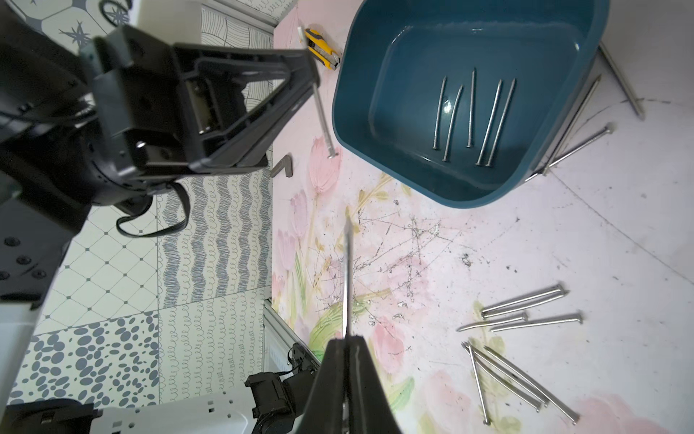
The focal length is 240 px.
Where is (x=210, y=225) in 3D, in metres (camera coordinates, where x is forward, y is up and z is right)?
(0.626, -0.032, -0.342)

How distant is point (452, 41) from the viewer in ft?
0.86

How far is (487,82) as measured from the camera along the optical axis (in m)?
0.24

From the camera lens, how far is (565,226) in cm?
19.6

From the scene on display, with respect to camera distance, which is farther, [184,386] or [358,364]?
[184,386]

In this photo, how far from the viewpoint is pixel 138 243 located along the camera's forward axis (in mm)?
540

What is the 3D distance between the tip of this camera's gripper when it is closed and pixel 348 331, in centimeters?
2.7

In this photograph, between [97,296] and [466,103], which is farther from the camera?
[97,296]

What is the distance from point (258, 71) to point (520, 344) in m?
0.30

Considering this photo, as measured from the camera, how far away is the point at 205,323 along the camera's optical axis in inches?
25.39

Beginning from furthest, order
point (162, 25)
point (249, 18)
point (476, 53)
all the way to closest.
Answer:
point (249, 18), point (476, 53), point (162, 25)

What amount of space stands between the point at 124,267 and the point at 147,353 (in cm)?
20.3

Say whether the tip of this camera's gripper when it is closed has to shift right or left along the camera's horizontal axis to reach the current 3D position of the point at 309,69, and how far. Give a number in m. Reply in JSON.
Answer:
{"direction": "left", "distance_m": 0.019}

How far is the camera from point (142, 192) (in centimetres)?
18.0

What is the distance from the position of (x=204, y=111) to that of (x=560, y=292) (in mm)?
289

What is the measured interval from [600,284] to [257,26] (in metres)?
0.81

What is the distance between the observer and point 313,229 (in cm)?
50.6

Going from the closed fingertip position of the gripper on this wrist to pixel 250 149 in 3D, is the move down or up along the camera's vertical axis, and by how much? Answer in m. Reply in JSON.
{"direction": "up", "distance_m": 0.088}

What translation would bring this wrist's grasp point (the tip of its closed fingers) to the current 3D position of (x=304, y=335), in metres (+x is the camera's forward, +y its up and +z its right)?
(0.455, -0.210, -0.090)

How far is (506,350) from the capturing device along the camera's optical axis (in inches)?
9.13

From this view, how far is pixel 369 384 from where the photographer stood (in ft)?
0.23

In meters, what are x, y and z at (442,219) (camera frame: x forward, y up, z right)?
(0.281, -0.008, 0.114)

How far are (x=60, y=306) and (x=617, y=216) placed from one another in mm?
828

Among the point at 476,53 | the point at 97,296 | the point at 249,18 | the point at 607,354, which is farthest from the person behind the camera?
the point at 249,18

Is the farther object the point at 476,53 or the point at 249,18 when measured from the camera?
the point at 249,18

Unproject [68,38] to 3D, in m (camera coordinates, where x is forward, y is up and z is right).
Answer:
(0.450, 0.300, -0.512)

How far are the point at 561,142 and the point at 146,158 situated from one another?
28.6cm
